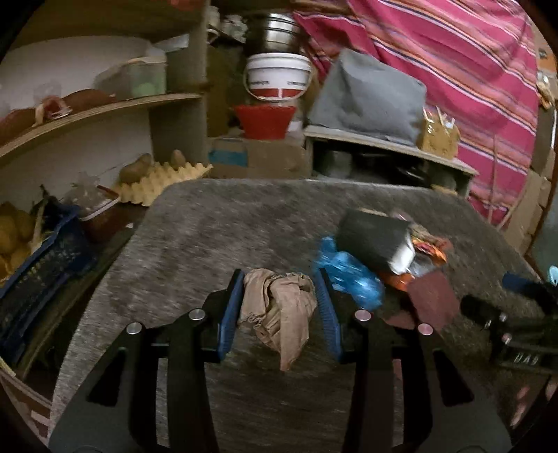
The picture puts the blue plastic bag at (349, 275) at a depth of 0.179m.
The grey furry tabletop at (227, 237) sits 0.272m from the camera.
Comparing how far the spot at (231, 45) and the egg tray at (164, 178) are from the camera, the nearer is the egg tray at (164, 178).
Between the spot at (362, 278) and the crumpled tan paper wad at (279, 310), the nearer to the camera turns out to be the crumpled tan paper wad at (279, 310).
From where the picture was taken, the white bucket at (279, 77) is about 0.753m away.
